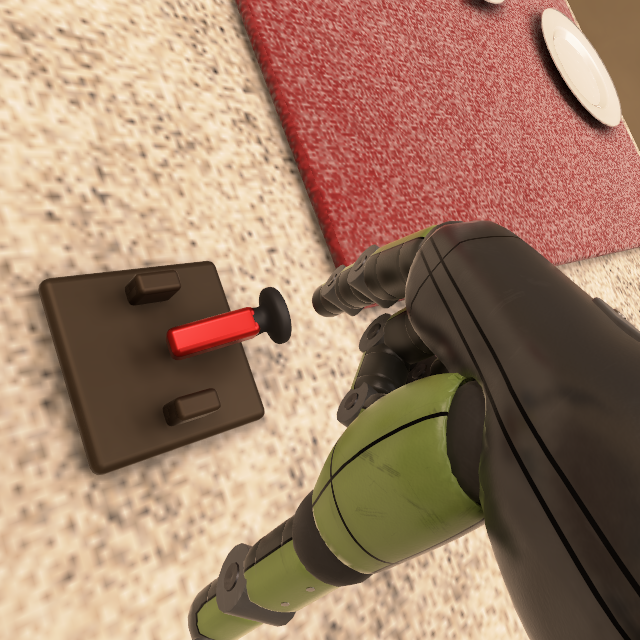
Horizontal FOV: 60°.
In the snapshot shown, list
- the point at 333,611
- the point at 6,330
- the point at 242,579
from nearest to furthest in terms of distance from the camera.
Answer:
the point at 242,579 → the point at 6,330 → the point at 333,611

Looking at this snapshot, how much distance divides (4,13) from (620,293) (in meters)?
0.691

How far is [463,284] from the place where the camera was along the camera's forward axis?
4.52 inches

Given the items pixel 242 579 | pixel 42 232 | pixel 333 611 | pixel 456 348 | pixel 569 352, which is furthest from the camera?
pixel 333 611

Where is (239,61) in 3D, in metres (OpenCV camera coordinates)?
(-0.061, -0.197, 0.425)

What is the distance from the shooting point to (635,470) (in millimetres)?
70

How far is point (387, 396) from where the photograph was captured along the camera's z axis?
0.110 m

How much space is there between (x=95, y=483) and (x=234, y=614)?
0.498 feet

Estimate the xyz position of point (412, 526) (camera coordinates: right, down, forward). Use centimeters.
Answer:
(1.7, 3.8, 10.2)

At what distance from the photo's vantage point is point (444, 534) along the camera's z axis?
0.335 feet

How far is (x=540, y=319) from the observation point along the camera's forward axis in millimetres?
97

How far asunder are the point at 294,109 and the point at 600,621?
41.0 cm

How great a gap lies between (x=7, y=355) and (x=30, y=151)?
11.5cm

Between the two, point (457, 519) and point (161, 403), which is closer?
point (457, 519)

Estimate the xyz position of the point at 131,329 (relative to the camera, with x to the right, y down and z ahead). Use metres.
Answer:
(-0.098, 0.005, 0.289)

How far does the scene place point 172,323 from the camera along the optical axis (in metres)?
0.304

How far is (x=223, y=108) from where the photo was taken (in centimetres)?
39.8

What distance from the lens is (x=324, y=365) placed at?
374 mm

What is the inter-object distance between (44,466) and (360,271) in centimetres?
17.8

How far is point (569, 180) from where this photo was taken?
0.690 meters

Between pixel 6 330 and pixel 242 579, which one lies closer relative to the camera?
pixel 242 579

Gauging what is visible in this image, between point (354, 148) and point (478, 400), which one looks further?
point (354, 148)
